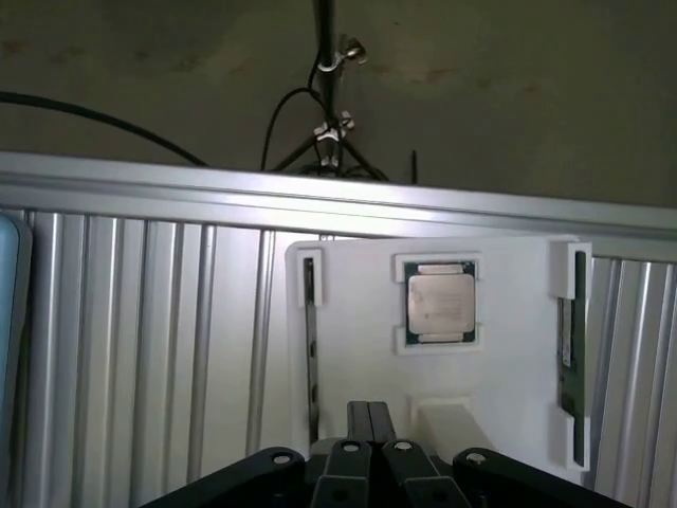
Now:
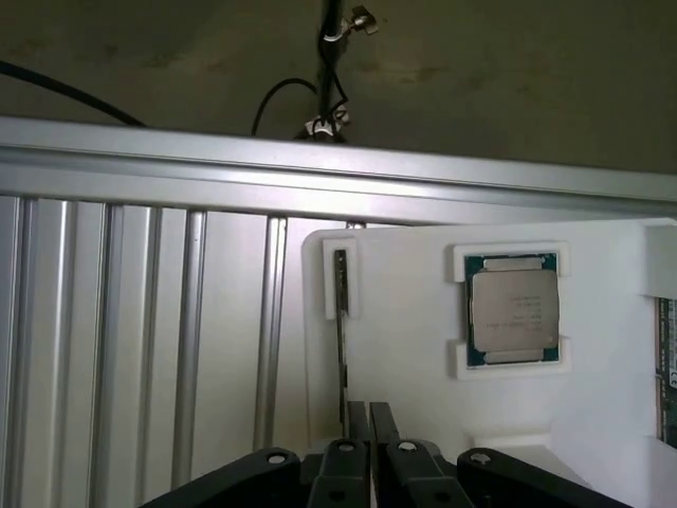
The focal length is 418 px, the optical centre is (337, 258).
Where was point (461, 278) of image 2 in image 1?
[401, 279]
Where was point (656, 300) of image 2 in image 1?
[558, 298]
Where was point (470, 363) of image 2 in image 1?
[407, 342]
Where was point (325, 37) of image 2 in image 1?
[321, 67]
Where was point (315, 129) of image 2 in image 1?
[322, 135]
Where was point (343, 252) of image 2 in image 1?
[311, 259]
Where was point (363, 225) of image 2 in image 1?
[333, 237]
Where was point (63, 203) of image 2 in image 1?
[114, 220]
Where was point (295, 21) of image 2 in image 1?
[311, 26]
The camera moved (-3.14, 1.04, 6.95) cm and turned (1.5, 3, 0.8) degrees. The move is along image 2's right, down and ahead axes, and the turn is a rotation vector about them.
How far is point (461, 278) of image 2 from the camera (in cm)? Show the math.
In image 1: (401, 279)
Lens distortion: small
With the camera's turn undone = (401, 279) rotated by (-1.5, -3, -0.8) degrees = (379, 289)
Disparity in x = 379 - 461 = -82 px
Pixels from centre = 379 - 337 = 42 px
Depth = (focal length · move right - pixels from centre · move ahead) / disparity = (418 · (-3.14) - 42 · 6.95) / (-82) = (-1312.52 - 291.9) / (-82) = -1604.42 / (-82) = 19.6 cm
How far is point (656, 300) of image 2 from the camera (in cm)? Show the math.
In image 1: (558, 298)
Lens distortion: small
With the camera's turn undone = (558, 298) rotated by (-1.5, -3, -0.8) degrees = (532, 305)
Disparity in x = 532 - 656 = -124 px
Pixels from centre = 532 - 337 = 195 px
Depth = (focal length · move right - pixels from centre · move ahead) / disparity = (418 · (-3.14) - 195 · 6.95) / (-124) = (-1312.52 - 1355.25) / (-124) = -2667.77 / (-124) = 21.5 cm
